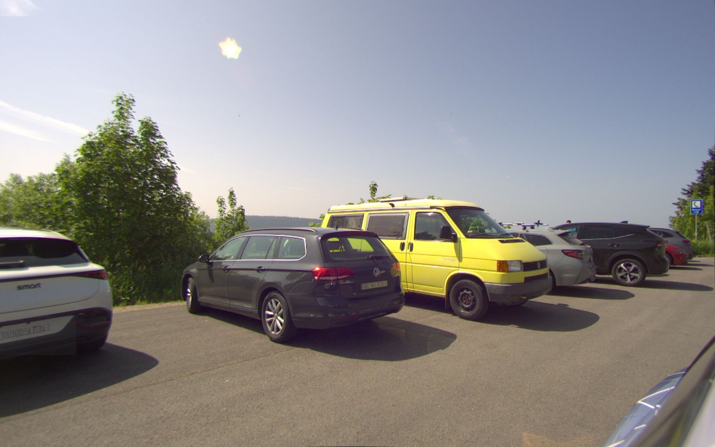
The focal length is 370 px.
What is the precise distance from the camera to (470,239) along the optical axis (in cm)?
598

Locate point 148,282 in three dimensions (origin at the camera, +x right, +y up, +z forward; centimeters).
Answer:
(-496, -147, 895)

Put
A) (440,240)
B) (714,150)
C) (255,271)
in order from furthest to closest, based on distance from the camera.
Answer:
(714,150)
(440,240)
(255,271)

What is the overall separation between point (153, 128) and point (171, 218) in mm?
2622

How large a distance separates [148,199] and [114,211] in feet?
4.62

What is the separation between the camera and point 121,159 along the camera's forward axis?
10.1m

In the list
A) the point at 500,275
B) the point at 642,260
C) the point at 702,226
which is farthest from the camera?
the point at 702,226

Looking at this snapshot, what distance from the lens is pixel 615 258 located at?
9.55 m

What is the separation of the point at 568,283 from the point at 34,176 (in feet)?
47.9

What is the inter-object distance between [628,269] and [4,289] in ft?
39.1

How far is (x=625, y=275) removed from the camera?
370 inches

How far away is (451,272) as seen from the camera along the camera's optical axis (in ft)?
20.1

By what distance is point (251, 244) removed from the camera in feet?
19.0

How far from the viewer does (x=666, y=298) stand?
7.55 m

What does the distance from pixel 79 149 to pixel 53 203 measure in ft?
4.92

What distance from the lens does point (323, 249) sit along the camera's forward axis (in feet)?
15.1

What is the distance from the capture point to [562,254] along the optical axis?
316 inches

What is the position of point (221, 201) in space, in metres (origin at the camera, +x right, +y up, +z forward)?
(-5.20, 0.68, 14.67)

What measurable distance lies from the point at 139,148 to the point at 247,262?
23.8ft

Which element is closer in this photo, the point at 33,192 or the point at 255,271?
the point at 255,271

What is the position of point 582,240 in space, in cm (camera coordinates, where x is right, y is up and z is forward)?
(512, -46, 825)

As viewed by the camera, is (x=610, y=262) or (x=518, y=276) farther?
(x=610, y=262)

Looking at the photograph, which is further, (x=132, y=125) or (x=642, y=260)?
(x=132, y=125)
